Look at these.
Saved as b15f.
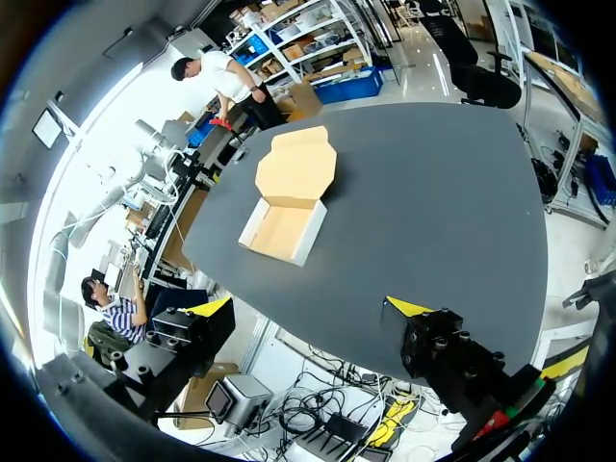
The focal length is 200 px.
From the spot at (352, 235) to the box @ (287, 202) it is 20.0 cm.
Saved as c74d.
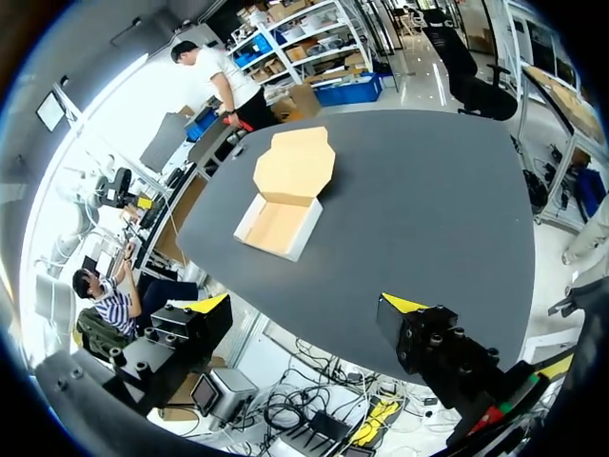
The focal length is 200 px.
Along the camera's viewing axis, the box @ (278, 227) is 49.6 cm out.
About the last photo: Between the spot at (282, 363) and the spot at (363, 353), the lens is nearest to the spot at (363, 353).
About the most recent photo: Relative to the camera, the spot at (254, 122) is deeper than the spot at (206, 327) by 138.4 cm.
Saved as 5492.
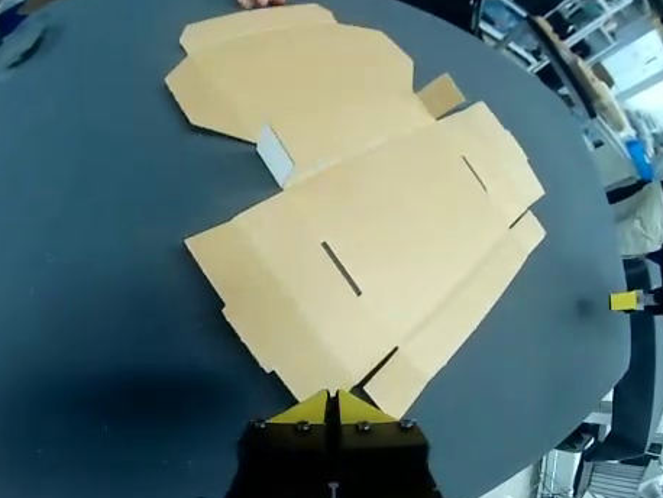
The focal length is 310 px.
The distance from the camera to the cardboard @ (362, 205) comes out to 23.5 cm.
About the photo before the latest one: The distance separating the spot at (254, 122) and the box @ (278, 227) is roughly 136.0 cm.
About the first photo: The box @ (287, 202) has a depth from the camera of 50.7 cm.
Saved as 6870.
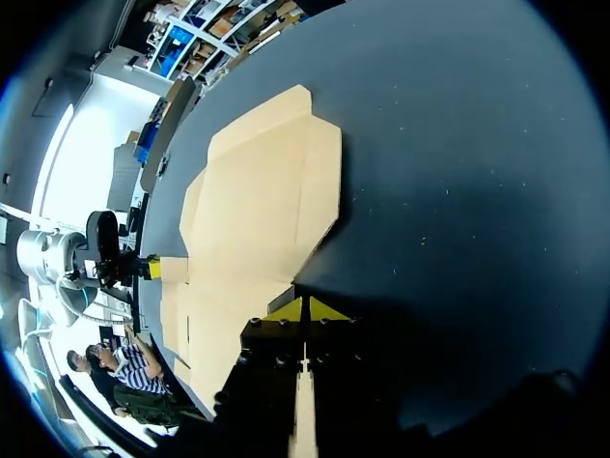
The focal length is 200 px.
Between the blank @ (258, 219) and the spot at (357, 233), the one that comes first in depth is the spot at (357, 233).
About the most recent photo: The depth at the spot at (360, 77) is 13.1 cm.
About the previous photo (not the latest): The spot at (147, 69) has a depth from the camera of 20.8 cm.
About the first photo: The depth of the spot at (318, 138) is 44.0 cm.
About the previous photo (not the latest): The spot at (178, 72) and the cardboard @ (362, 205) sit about 20.2 cm from each other.
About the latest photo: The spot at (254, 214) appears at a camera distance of 17.3 cm.
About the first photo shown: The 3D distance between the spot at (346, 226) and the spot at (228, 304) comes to 32.7 cm.
